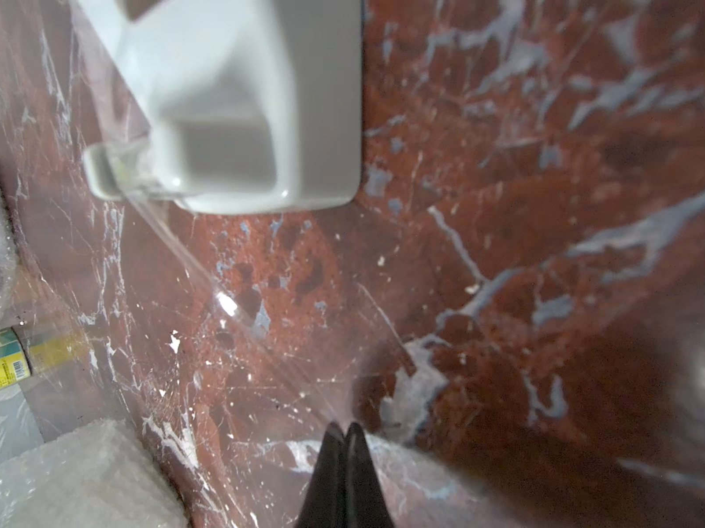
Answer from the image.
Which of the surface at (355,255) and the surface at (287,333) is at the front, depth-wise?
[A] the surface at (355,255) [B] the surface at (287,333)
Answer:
[A]
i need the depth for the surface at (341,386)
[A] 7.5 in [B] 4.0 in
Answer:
[B]
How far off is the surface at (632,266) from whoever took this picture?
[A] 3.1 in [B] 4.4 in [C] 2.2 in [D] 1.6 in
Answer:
[C]
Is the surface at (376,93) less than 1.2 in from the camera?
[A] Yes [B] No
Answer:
[B]
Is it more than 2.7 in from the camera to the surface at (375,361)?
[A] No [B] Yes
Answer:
[B]
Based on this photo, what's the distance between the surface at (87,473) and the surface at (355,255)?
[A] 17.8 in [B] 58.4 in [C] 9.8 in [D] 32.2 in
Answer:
[C]
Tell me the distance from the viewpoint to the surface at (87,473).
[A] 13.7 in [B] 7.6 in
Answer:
[B]
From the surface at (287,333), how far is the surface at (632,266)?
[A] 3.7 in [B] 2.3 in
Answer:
[A]
